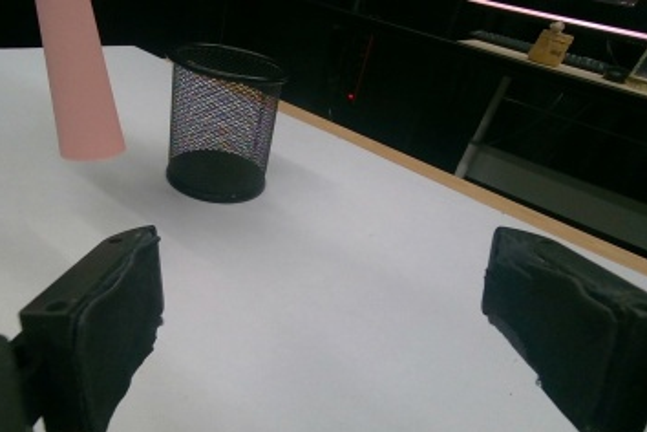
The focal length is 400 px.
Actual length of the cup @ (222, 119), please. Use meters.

Maybe 0.124 meters.

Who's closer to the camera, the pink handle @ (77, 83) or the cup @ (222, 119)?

The pink handle is in front.

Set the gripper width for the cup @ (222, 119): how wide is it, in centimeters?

Probably around 7.5 centimeters.

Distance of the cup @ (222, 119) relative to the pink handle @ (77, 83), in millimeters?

Around 111 millimeters, point to point.

